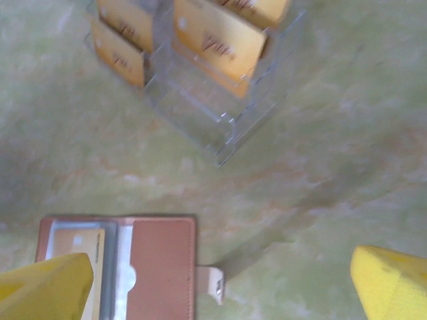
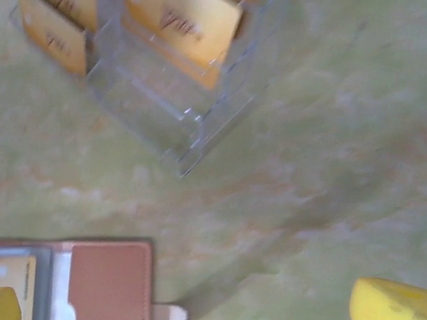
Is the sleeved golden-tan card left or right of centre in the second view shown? left
